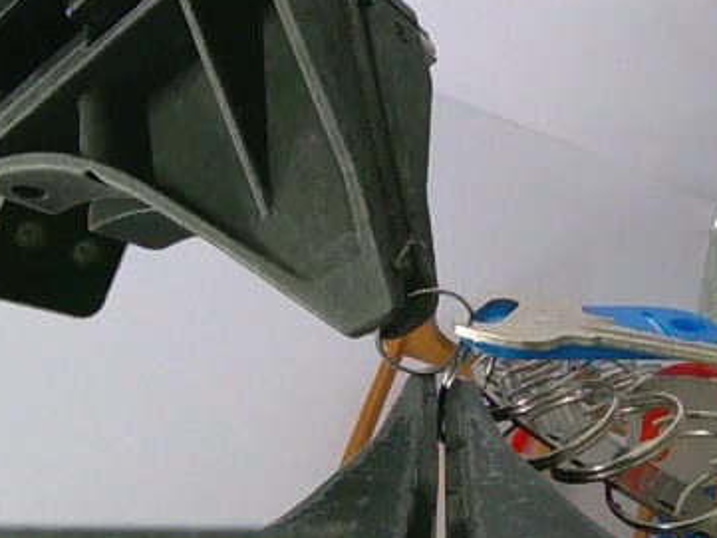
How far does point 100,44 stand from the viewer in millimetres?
168

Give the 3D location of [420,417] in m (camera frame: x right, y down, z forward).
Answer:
(0.010, 0.023, 0.118)

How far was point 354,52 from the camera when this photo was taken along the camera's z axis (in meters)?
0.15

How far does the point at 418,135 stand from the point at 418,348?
1.847 feet

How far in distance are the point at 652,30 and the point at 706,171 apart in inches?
7.95

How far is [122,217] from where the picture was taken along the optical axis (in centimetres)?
20.8

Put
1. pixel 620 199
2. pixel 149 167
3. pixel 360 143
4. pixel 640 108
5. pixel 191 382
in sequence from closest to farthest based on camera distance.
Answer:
pixel 360 143 < pixel 149 167 < pixel 191 382 < pixel 640 108 < pixel 620 199

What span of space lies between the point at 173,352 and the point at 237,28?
622mm

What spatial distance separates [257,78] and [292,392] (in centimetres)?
60.8

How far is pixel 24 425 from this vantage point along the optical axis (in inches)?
27.83

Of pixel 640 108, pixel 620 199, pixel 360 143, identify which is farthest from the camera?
pixel 620 199

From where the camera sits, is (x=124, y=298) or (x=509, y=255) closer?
(x=124, y=298)

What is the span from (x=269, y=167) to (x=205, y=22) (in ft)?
0.10

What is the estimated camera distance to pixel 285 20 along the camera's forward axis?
14.0cm

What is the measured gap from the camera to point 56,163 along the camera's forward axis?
180 mm

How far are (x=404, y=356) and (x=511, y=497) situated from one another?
639 millimetres

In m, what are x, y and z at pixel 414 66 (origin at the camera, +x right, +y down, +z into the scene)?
(0.013, -0.045, 0.176)

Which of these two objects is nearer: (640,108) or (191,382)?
(191,382)

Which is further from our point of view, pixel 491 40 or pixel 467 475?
pixel 491 40

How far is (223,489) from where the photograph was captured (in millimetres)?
692

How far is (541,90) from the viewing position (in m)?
0.87

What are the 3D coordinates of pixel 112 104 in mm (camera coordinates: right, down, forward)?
(-52, -35, 175)

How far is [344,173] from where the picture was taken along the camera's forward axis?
13.6 cm
